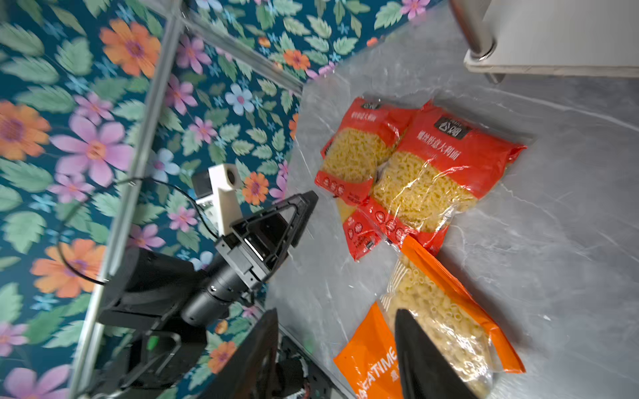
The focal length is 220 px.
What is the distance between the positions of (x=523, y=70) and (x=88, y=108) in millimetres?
820

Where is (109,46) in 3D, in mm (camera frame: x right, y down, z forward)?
(-528, -322, 524)

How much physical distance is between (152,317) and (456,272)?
0.388m

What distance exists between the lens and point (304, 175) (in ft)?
2.241

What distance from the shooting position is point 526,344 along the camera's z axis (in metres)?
0.261

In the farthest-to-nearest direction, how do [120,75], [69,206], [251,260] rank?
1. [120,75]
2. [69,206]
3. [251,260]

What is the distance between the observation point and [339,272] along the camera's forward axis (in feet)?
1.645

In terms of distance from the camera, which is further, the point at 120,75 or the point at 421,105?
the point at 120,75

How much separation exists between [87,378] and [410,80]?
3.086ft

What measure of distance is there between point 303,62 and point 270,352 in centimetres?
78.0

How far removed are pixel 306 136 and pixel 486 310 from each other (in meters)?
0.596

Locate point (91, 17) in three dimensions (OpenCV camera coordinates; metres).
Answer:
(-0.548, -0.370, 0.502)

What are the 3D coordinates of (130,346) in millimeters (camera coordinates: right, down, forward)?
(-250, 178, 274)

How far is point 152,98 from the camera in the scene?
1.840ft

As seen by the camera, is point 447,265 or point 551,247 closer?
point 551,247

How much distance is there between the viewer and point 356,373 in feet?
1.215

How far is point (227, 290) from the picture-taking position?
26.2 cm

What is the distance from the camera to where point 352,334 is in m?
0.445

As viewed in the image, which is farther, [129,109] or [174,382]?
[129,109]

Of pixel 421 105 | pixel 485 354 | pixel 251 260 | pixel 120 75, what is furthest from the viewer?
pixel 120 75

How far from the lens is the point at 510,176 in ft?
0.994

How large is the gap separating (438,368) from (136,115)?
0.759 metres

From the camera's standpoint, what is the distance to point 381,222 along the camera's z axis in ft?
1.314
